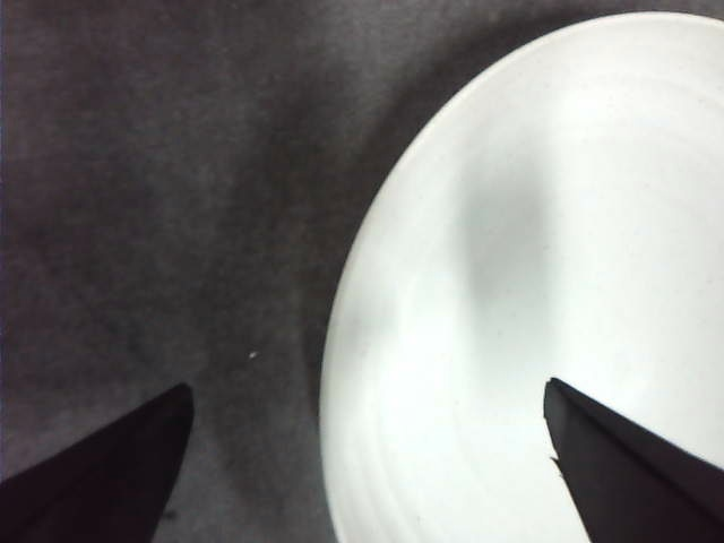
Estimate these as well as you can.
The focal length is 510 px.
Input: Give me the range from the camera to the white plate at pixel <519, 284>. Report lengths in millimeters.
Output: About 160 millimeters.
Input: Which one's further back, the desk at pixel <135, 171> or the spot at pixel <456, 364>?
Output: The spot at pixel <456, 364>.
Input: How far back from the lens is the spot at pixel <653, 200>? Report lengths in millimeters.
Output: About 171 millimeters.
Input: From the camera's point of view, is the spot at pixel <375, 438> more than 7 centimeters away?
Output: Yes.
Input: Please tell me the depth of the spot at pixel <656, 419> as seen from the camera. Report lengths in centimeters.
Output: About 17.5 centimeters.
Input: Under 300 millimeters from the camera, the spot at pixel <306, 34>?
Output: Yes.
